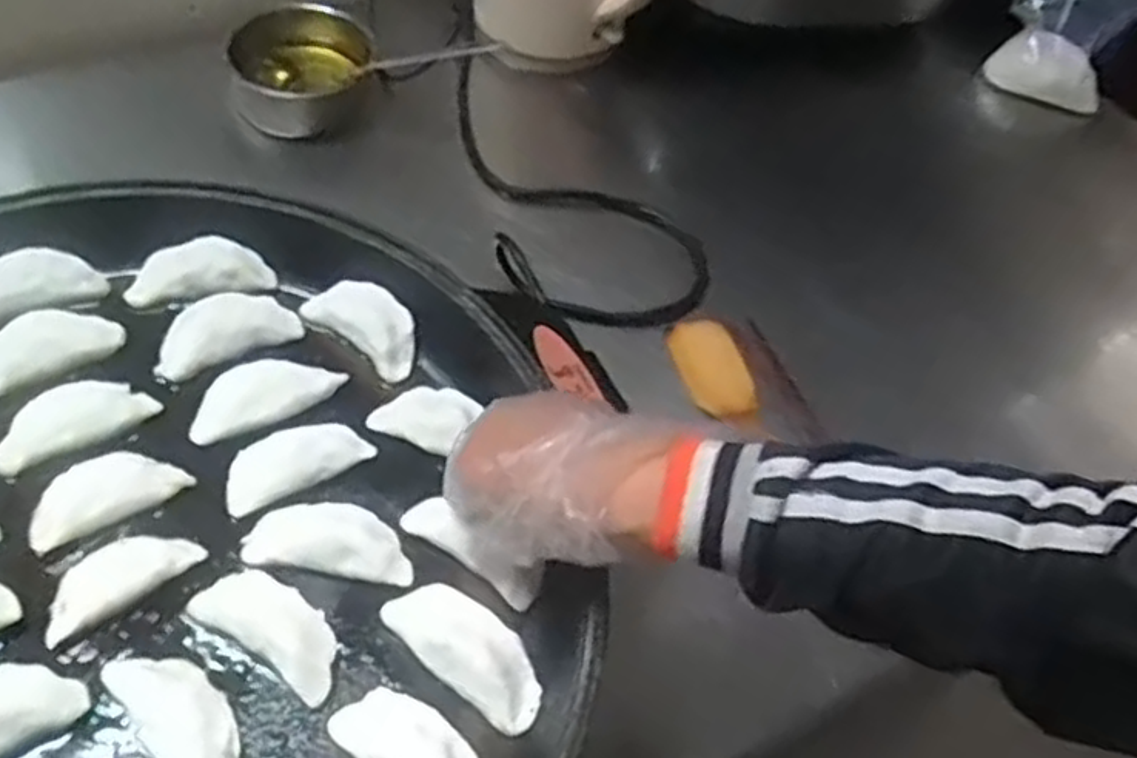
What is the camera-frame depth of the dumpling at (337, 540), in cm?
56.5
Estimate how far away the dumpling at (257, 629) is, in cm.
53.0
